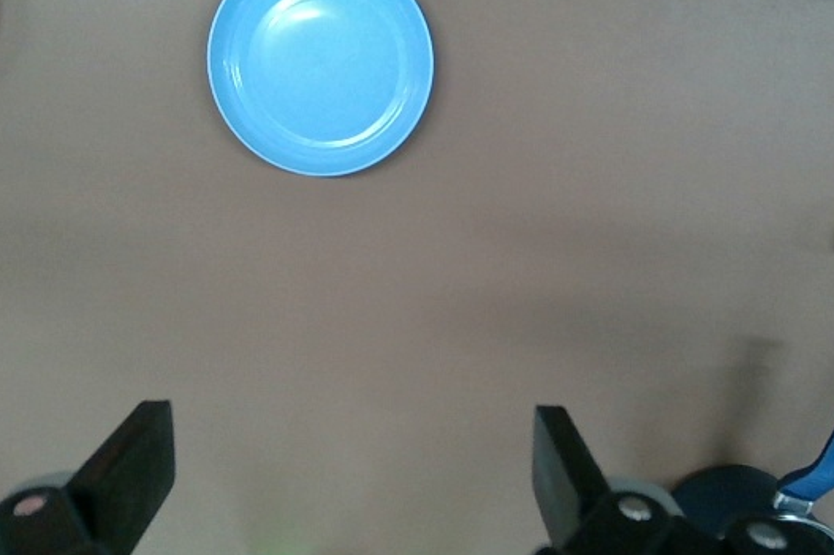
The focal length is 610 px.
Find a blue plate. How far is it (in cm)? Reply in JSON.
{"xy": [320, 56], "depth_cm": 55.6}
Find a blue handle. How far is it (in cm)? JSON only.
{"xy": [809, 483], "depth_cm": 55.6}
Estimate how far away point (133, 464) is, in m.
0.128
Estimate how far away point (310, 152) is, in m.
0.570
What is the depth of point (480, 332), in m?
0.620
